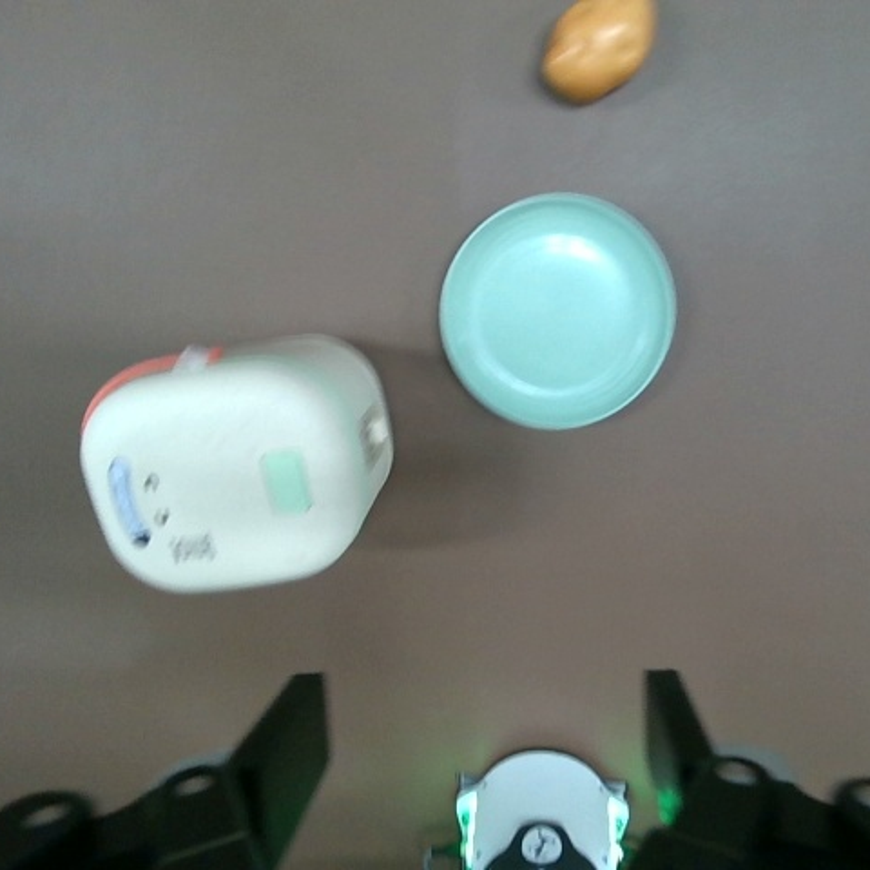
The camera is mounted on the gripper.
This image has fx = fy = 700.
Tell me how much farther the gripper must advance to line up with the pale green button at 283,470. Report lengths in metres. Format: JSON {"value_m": 0.320}
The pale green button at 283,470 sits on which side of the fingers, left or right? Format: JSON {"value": "left"}
